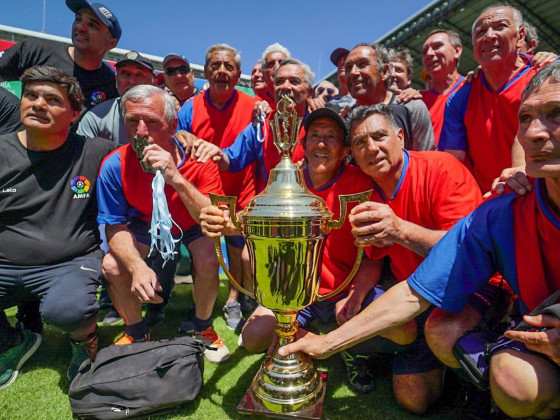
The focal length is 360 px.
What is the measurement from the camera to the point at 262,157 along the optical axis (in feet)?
12.0

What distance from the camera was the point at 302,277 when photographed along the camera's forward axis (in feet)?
5.97

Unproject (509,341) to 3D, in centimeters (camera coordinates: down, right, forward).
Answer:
(60, 105, 157)

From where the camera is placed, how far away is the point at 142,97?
9.55 ft

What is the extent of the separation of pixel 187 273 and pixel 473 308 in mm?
3998

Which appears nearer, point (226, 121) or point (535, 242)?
point (535, 242)

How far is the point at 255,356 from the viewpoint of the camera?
2.91 metres

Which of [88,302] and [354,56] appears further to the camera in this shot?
[354,56]

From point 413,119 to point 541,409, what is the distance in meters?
2.39

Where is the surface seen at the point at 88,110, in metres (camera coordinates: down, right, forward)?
(-1.13, -2.17, 4.22)

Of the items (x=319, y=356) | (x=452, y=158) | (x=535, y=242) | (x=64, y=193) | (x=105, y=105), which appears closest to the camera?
(x=535, y=242)

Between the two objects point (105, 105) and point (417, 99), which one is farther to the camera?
point (105, 105)

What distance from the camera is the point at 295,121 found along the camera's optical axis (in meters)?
1.96

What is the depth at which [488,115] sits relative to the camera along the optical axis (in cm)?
289

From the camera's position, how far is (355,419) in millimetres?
2071

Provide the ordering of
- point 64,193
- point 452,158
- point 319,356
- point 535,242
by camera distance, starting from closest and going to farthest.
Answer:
point 535,242 < point 319,356 < point 452,158 < point 64,193

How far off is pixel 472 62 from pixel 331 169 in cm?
2135

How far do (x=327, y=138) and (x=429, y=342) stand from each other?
1.53 meters

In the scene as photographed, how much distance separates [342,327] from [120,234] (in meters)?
1.96

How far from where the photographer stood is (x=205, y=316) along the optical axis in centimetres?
310

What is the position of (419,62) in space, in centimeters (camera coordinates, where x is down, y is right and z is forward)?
(-874, 829, 2067)

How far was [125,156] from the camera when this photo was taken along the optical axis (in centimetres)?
304

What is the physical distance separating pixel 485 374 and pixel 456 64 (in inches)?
152
